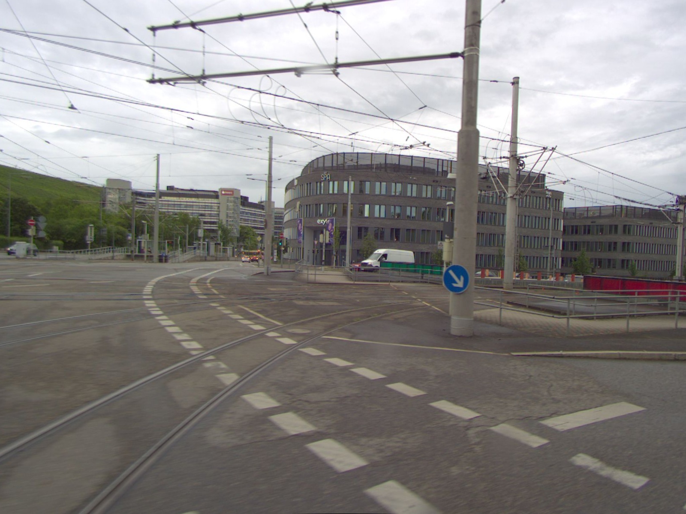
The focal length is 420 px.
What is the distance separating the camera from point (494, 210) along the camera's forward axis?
75.7 meters

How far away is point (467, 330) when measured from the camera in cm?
859

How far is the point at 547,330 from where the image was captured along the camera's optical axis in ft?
30.7

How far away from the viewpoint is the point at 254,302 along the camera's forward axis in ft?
33.1

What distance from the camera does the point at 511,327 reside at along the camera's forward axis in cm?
971

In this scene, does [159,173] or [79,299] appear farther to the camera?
[159,173]

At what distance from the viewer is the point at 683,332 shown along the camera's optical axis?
10.4m

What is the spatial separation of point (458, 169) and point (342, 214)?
58100 millimetres

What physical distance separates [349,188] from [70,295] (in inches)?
2494

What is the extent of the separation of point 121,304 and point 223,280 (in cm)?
889

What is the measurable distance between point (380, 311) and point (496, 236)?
7103 centimetres

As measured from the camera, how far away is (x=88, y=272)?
1448 centimetres

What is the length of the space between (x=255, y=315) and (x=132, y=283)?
21.1 feet

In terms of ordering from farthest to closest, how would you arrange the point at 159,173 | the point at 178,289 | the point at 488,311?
1. the point at 159,173
2. the point at 488,311
3. the point at 178,289

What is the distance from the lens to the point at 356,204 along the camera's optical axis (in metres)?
69.7

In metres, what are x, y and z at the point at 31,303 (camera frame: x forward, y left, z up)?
(6.84, 5.00, -0.72)

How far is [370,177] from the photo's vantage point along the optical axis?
69.6 metres

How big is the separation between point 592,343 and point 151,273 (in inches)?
611

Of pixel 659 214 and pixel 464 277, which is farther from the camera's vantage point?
pixel 659 214

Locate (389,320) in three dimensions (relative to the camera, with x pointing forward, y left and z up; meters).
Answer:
(8.98, -0.99, -1.29)

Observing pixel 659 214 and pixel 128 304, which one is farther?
pixel 659 214

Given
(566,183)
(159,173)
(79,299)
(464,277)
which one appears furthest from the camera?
(159,173)

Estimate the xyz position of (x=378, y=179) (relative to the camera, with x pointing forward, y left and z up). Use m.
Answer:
(69.63, -5.91, 12.34)
